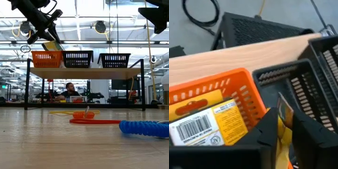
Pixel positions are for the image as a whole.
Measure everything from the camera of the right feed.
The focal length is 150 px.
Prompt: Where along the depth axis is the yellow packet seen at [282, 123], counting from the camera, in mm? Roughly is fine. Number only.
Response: 102

